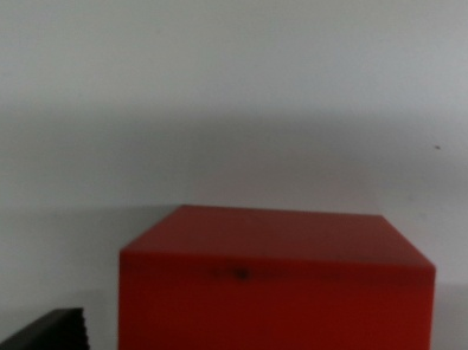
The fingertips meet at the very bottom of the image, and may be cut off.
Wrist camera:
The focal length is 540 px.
What's the left-right and up-down distance between where the gripper is pointing and the red cube at [274, 306], in cm?
Answer:
0.8 centimeters to the left; 2.2 centimeters up
